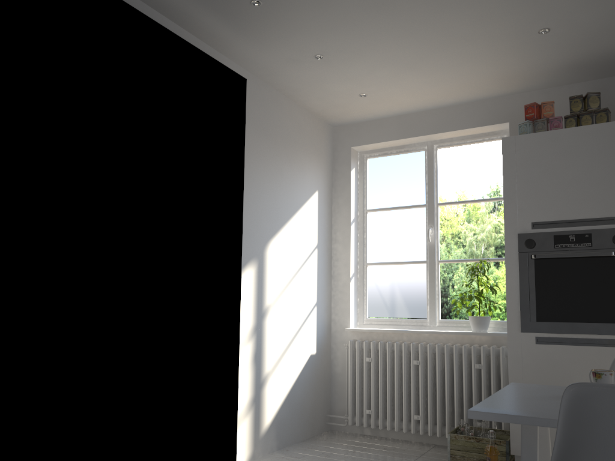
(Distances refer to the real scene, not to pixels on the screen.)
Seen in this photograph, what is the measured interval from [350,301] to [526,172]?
5.70ft

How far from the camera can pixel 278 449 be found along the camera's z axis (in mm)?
3715

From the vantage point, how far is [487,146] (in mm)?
12129

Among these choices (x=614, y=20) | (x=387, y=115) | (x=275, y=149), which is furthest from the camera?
(x=387, y=115)

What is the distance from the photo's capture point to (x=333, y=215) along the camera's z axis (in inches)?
180

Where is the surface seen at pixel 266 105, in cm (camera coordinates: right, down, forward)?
(-29, -104, 378)

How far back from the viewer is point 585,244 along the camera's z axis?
3112 millimetres

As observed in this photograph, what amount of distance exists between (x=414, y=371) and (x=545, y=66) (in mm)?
2277

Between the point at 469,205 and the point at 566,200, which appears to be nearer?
the point at 566,200

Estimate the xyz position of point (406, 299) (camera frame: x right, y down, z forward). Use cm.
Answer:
(81, 39, 437)

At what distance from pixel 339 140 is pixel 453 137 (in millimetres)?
964

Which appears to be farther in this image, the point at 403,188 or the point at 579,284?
the point at 403,188

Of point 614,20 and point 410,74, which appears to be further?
point 410,74

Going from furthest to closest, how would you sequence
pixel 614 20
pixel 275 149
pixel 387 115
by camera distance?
pixel 387 115, pixel 275 149, pixel 614 20

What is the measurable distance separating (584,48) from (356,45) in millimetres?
1383

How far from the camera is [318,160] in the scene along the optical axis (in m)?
4.40

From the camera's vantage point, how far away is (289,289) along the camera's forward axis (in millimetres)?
3926

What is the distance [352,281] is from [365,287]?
0.14 m

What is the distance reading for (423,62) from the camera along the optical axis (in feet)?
11.3

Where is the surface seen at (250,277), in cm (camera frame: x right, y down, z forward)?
(-38, 17, 351)

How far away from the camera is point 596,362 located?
303 centimetres

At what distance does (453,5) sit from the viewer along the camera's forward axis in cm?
279

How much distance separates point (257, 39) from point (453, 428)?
2922 mm
